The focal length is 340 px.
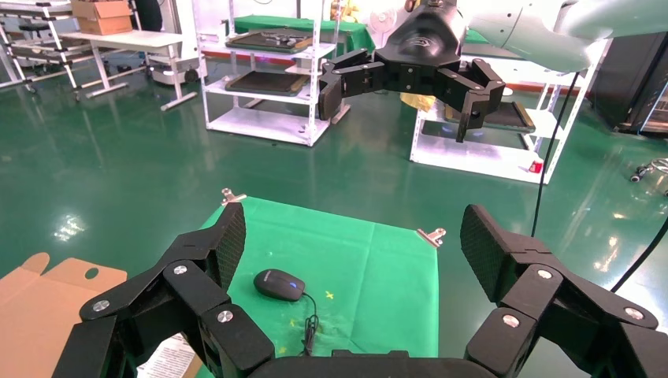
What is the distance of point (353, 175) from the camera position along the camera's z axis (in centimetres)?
227.2

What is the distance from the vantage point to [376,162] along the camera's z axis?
2432 millimetres

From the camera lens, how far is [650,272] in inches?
61.03

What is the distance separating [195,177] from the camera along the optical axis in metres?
2.18

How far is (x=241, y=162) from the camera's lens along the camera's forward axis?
2.36m

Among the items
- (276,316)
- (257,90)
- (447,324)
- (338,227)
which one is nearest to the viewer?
(276,316)

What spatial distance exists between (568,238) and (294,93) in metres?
1.90

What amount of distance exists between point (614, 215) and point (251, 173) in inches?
86.58

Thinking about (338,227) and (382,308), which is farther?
(338,227)

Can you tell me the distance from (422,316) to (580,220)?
1716 millimetres

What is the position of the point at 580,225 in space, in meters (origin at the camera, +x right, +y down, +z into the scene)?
(1.348, 0.179, 1.867)

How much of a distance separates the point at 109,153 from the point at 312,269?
88.89 inches

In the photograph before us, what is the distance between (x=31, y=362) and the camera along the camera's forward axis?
1.933 ft

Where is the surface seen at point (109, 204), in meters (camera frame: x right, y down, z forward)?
(-1.270, 0.063, 1.919)

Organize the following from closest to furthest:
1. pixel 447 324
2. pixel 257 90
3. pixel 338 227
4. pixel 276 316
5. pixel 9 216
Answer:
pixel 276 316 < pixel 338 227 < pixel 447 324 < pixel 9 216 < pixel 257 90

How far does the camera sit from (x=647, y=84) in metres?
2.69

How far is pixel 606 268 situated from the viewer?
160.9 centimetres

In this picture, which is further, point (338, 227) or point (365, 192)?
point (365, 192)

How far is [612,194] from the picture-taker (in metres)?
2.14

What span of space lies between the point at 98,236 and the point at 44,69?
3013 millimetres

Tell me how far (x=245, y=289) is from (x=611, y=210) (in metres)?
2.23

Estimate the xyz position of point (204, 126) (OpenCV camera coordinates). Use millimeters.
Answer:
(-1073, -550, 2811)

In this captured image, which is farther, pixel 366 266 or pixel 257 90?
pixel 257 90
